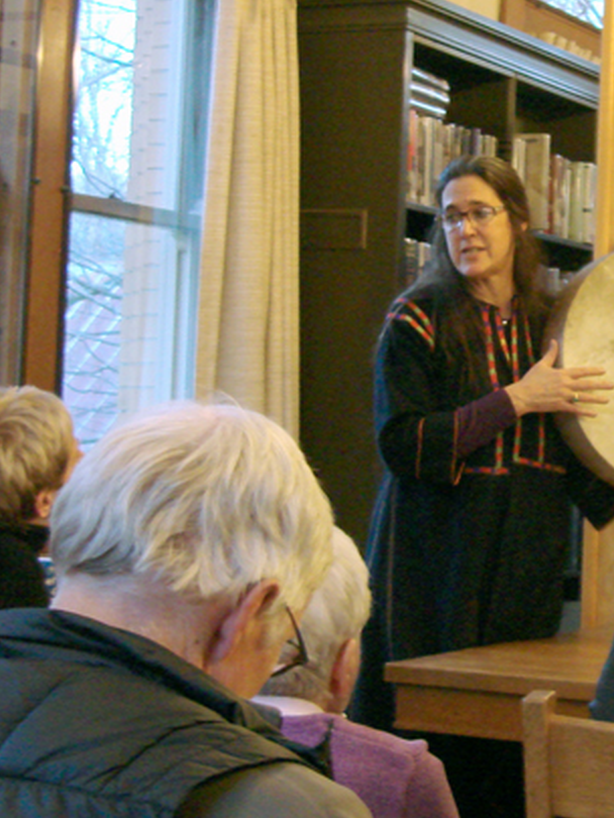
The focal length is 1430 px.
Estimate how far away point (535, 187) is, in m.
4.723
